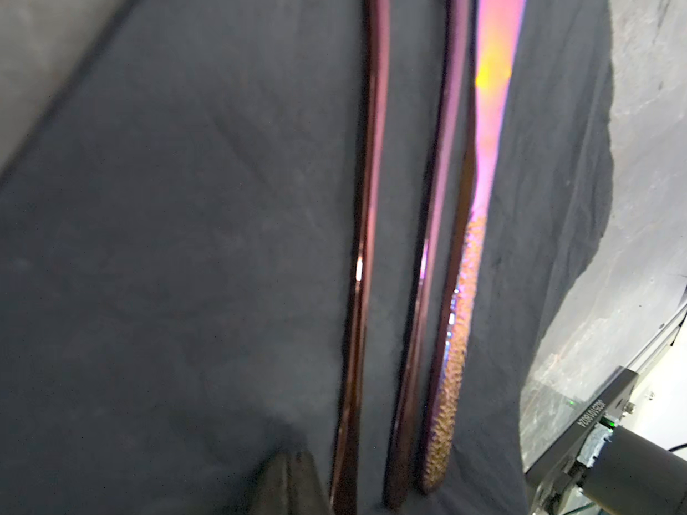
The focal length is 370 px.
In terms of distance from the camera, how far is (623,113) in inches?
7.04

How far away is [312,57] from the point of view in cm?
6.4

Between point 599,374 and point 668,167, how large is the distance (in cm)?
15.0

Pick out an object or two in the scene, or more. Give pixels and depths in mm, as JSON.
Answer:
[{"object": "spoon handle", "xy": [367, 168], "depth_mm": 80}]

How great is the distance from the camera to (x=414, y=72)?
3.26 inches

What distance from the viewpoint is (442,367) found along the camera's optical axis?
124mm

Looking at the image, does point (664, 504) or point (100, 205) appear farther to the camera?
point (664, 504)

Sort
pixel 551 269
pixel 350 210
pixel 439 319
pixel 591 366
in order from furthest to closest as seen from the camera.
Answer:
1. pixel 591 366
2. pixel 551 269
3. pixel 439 319
4. pixel 350 210

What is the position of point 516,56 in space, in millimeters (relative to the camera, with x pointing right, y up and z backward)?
(43, 48, -106)

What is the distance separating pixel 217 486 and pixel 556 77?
13.9 centimetres

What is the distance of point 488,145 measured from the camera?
0.348 feet

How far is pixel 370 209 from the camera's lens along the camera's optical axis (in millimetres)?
84

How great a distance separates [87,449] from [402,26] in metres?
0.092

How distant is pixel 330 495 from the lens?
0.363 ft

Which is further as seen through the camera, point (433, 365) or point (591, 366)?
point (591, 366)

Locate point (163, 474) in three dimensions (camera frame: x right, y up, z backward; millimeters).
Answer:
(-35, -39, -67)

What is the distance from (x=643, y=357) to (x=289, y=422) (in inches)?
18.84

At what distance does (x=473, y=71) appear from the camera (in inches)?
3.74
